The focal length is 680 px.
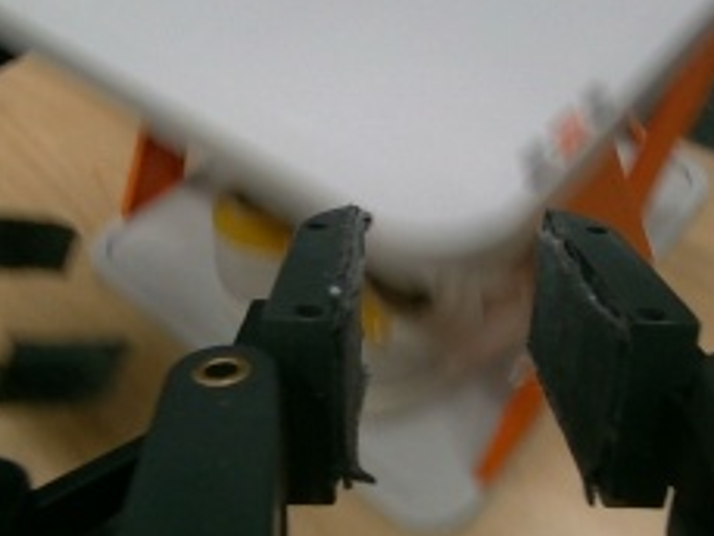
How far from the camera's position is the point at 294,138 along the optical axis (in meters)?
0.158

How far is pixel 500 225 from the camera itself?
0.451 feet

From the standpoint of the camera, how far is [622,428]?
7.5 cm

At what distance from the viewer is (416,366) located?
27.5 centimetres

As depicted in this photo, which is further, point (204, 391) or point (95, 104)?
point (95, 104)

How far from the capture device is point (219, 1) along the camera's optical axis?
0.201 metres

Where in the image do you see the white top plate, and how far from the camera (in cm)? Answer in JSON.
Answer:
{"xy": [360, 10], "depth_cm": 19.3}

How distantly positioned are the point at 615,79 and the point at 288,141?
0.082 metres

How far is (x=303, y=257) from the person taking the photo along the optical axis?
87mm

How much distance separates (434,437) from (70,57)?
192mm

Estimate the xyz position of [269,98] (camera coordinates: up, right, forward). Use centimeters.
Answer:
(4.2, -2.1, 16.9)

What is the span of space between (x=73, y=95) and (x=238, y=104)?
353 mm

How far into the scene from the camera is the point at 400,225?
0.138 meters

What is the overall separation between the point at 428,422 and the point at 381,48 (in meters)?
0.163

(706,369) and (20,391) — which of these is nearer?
(706,369)

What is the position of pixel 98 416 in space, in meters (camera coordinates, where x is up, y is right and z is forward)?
(-0.066, -0.115, 0.312)

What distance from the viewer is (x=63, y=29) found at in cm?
19.6

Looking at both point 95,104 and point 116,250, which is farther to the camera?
point 95,104
